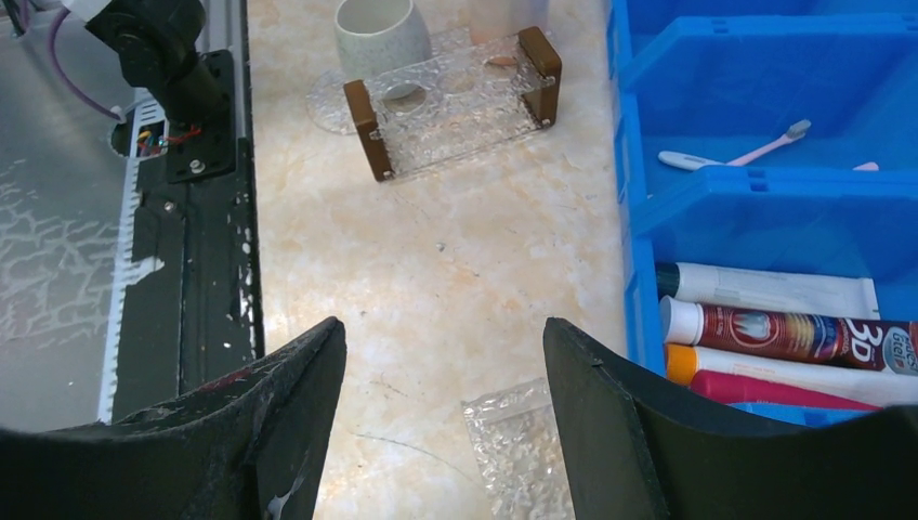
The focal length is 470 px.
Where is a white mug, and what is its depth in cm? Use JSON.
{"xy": [380, 27], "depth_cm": 47.6}
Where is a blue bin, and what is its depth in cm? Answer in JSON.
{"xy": [721, 76], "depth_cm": 38.8}
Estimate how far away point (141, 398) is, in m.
0.369
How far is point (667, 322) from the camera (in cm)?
33.6
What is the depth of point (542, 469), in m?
0.324
